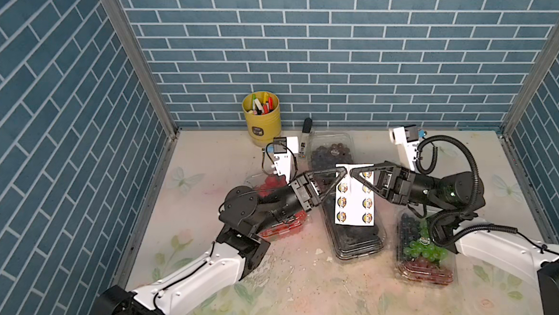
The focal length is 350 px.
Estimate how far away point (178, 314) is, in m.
0.481
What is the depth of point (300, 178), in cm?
61.7
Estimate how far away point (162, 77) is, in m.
1.113
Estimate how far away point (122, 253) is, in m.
0.982
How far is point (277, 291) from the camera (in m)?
0.879
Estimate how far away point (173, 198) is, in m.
1.053
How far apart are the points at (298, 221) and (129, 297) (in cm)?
51.6
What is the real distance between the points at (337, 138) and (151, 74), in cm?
60.9
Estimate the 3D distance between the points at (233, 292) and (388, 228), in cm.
44.1
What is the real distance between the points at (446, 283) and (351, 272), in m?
0.234
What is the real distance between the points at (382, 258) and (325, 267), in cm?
15.4
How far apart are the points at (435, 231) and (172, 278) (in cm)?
45.3
